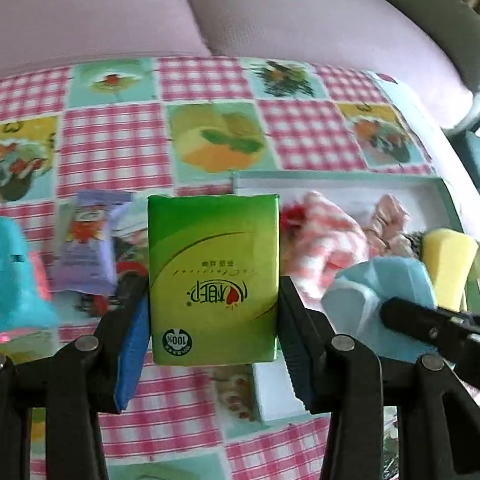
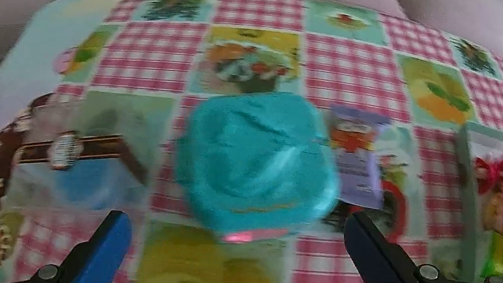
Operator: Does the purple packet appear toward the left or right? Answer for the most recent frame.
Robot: right
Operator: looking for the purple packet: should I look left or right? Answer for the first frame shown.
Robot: left
